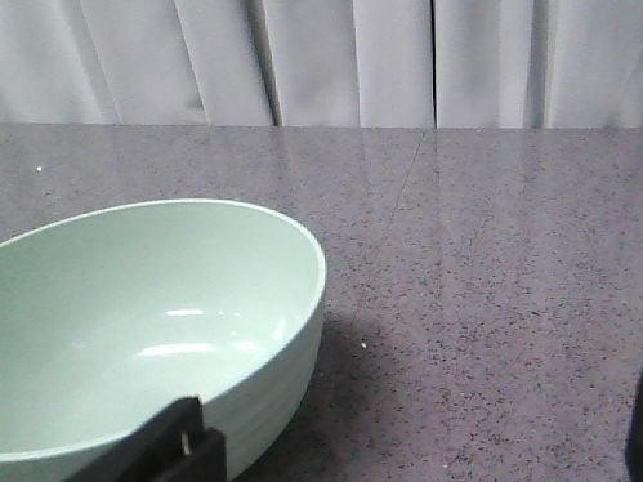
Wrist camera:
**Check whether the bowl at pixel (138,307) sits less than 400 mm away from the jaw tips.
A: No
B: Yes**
B: Yes

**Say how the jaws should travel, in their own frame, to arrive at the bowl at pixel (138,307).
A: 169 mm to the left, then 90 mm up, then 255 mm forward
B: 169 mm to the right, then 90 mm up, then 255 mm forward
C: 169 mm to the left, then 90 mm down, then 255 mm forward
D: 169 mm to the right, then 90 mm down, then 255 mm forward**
C: 169 mm to the left, then 90 mm down, then 255 mm forward

